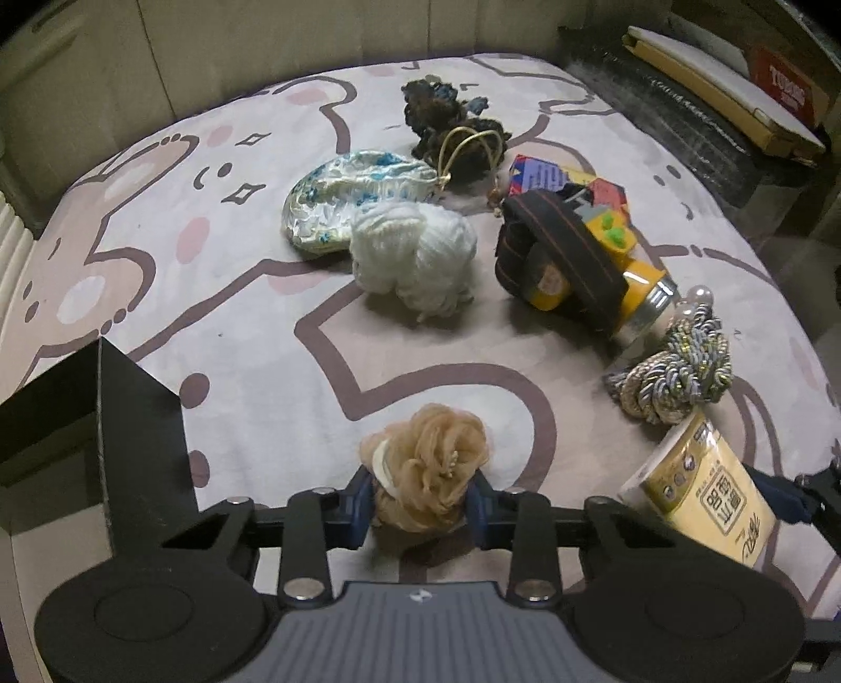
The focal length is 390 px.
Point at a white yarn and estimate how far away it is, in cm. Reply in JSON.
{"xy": [414, 258], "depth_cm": 17.9}
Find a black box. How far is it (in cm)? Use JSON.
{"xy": [141, 420], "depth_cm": 13.9}
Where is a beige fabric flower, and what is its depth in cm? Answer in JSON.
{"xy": [429, 467], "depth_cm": 12.6}
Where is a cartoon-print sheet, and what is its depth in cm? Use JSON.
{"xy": [252, 336], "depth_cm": 20.2}
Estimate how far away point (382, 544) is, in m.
0.159
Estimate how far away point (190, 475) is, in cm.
16.8
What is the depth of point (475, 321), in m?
0.206
